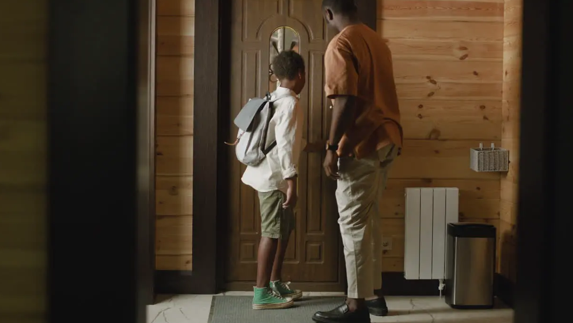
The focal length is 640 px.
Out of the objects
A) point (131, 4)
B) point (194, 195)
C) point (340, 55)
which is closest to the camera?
point (131, 4)

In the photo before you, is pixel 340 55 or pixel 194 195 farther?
pixel 194 195

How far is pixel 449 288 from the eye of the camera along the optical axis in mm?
3549

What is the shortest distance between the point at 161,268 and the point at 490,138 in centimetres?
207

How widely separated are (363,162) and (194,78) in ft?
3.91

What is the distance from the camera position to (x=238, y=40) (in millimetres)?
3760

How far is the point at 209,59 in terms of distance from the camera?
143 inches

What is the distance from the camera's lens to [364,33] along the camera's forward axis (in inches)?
118

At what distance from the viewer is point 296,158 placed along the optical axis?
3.25 m

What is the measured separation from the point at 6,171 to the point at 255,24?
3.01 metres

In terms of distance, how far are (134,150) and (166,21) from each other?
2.97 meters

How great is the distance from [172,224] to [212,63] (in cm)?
96

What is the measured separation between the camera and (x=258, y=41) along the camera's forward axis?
3.76 metres

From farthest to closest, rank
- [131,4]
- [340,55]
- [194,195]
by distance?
[194,195]
[340,55]
[131,4]

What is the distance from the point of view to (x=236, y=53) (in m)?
3.77

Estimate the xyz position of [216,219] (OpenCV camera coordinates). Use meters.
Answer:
(-0.41, 0.34, 3.71)

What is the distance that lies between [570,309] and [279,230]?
251 centimetres

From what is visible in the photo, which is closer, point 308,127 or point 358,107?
point 358,107

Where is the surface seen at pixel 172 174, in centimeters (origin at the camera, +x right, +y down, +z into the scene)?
(-66, 7, 369)

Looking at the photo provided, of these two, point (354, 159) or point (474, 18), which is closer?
point (354, 159)

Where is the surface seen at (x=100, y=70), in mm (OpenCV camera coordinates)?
(-237, -116, 805)

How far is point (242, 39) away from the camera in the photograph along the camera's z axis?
376 cm

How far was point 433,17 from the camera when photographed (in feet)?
12.0
